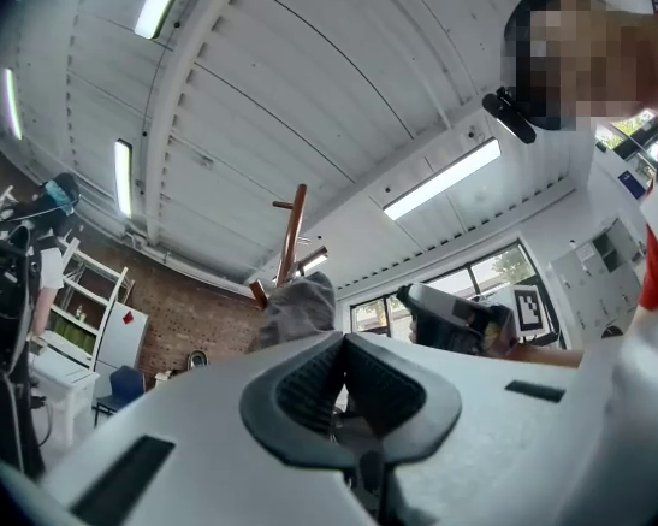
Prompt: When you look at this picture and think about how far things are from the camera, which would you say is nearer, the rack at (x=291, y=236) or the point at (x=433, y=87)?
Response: the rack at (x=291, y=236)

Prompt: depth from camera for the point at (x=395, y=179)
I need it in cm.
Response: approximately 169.6 cm

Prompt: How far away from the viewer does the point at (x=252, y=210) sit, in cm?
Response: approximately 214.0 cm

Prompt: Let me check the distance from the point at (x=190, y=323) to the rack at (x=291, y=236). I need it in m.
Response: approximately 3.556 m

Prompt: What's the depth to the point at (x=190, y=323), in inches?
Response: approximately 110.7 in

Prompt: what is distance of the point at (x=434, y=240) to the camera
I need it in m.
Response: approximately 2.536 m

